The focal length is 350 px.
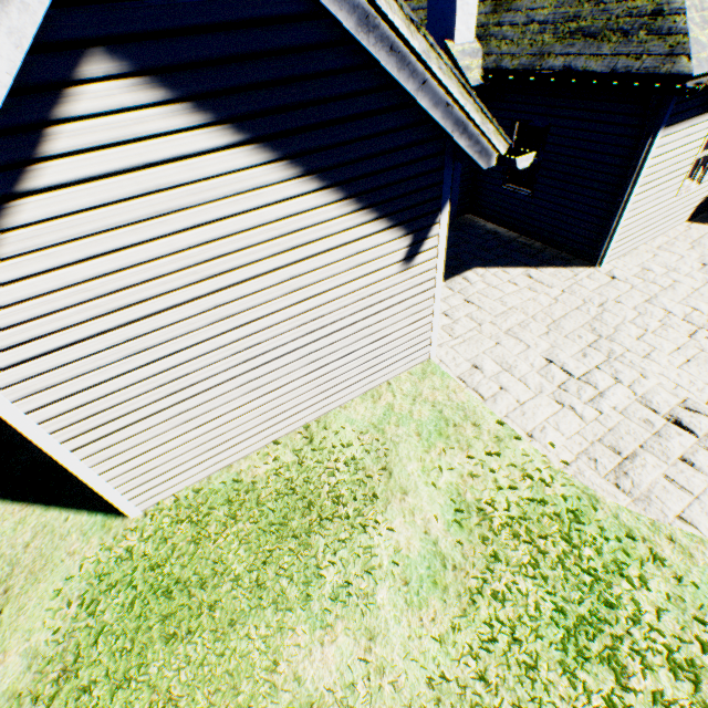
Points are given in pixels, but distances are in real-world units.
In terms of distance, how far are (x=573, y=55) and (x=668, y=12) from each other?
4.46 feet

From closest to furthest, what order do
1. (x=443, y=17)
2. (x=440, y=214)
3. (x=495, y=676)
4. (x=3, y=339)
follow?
(x=3, y=339)
(x=495, y=676)
(x=440, y=214)
(x=443, y=17)

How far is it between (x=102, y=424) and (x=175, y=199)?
2.50m

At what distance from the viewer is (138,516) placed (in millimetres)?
4770

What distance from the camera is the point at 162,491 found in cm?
479

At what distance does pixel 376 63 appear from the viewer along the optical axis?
9.12 ft

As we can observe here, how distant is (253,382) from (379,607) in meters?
2.93

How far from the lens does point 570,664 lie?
3.31 metres

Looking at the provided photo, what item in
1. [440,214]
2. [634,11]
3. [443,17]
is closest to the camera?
[440,214]

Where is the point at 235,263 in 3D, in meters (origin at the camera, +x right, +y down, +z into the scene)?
(-1.20, -0.91, 3.56)

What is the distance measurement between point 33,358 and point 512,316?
23.5 feet

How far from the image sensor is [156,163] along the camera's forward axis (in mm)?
2779

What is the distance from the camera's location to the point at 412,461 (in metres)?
4.97

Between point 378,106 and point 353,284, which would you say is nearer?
point 378,106

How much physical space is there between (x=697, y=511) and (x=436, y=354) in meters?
3.89

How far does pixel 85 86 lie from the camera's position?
2357 millimetres

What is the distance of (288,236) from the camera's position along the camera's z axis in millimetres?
3689

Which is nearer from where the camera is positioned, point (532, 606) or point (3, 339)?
point (3, 339)

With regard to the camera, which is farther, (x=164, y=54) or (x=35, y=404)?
(x=35, y=404)

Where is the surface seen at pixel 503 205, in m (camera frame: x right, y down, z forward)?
(4.01, -3.98, 9.47)

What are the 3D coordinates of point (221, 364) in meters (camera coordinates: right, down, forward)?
(-1.55, 0.12, 4.14)

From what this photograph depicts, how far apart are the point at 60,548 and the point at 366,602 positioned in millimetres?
3988

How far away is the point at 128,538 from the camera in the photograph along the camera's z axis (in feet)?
15.0
